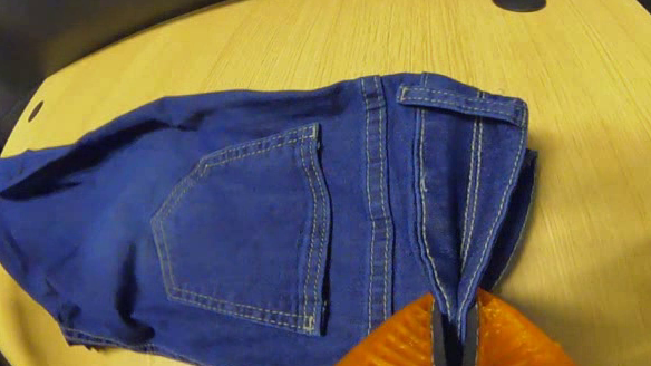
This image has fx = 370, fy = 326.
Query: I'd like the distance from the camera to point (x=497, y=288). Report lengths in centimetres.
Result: Approx. 16.2 cm.
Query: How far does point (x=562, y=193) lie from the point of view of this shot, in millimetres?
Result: Approx. 176 mm.
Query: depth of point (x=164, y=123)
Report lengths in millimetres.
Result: Approx. 288 mm.
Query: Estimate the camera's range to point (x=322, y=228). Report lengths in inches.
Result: Approx. 7.5 in.
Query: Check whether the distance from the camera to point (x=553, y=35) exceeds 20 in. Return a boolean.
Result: False
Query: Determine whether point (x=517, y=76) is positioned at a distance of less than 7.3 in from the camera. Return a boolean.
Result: False
